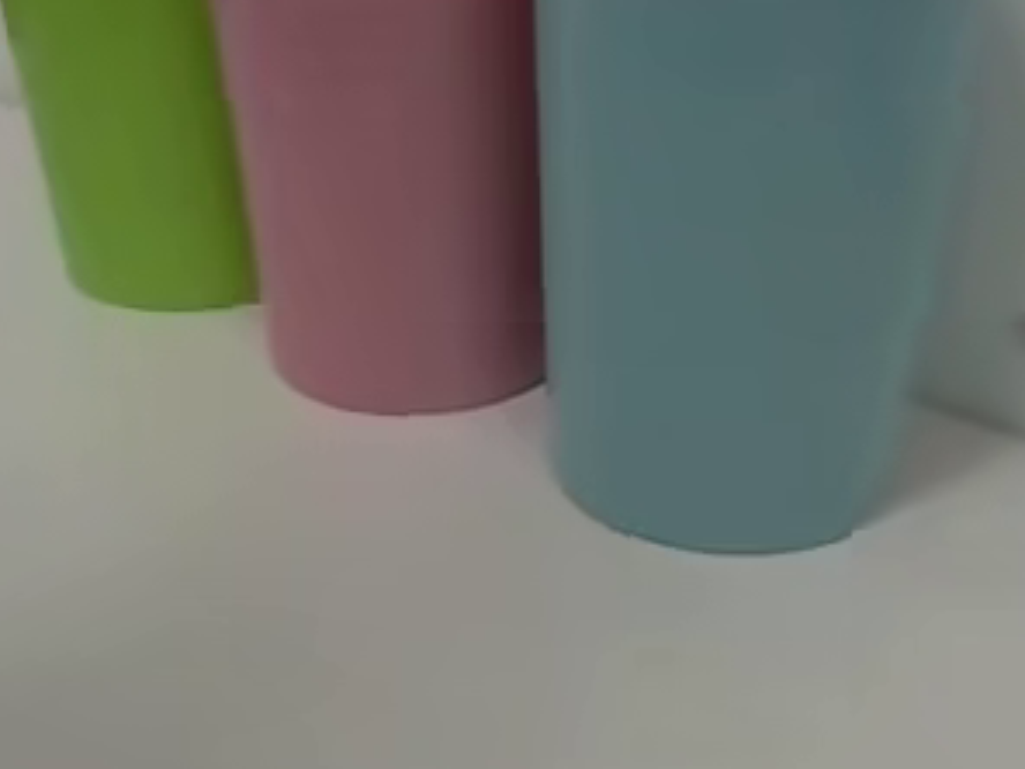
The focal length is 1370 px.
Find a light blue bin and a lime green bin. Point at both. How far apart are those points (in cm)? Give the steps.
Light blue bin: at (756, 237), depth ≈ 45.5 cm
Lime green bin: at (133, 64), depth ≈ 62.7 cm
Gap in the image plane ≈ 29.0 cm
Depth gap = 62.7 - 45.5 = 17.2 cm
Straight-line distance = sqrt(gap in the image plane^2 + depth gap^2) = sqrt(29.0^2 + 17.2^2) = 33.7 cm
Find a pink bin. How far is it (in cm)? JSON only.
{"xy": [389, 133], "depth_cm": 54.1}
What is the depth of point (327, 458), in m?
0.59
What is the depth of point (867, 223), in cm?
45.7
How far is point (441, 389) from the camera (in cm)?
61.5
